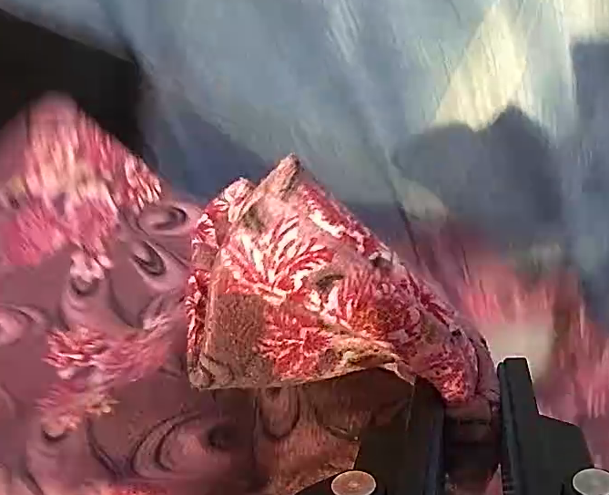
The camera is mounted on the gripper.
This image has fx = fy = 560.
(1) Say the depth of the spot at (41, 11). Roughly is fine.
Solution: 0.25 m.
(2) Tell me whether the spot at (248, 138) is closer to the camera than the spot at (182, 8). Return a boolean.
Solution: False
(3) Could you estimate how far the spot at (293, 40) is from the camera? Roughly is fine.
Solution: 0.29 m.
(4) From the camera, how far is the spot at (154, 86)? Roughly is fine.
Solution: 0.28 m.
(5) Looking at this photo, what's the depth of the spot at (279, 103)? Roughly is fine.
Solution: 0.31 m.
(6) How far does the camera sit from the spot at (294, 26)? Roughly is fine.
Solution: 0.28 m.
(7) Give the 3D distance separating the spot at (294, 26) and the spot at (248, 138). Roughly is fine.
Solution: 0.07 m.
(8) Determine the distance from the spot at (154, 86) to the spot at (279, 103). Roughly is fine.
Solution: 0.07 m.
